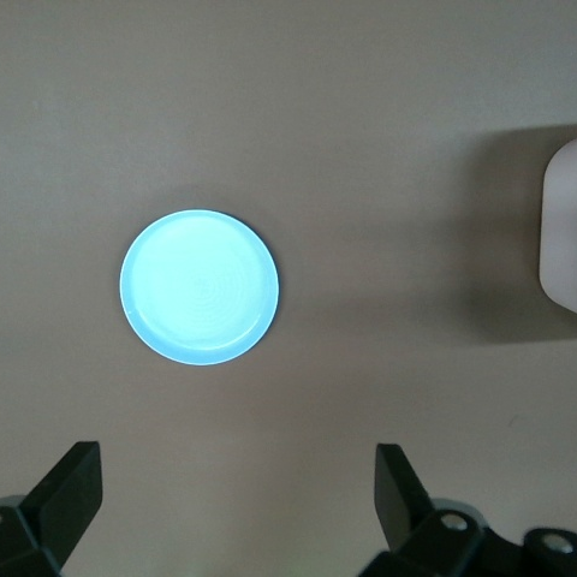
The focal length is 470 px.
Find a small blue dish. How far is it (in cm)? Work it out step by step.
Location: (197, 283)
Opposite edges: (120, 287), (278, 287)
Span in the image = 278 − 120 = 158 px
Actual span ≈ 18.6 cm
Distance from the camera = focal length × actual span ÷ span in the image = 470 × 18.6 ÷ 158 = 55.3 cm
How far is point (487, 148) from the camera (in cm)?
53.2
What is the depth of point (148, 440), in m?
0.607
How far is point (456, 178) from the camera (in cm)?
53.9
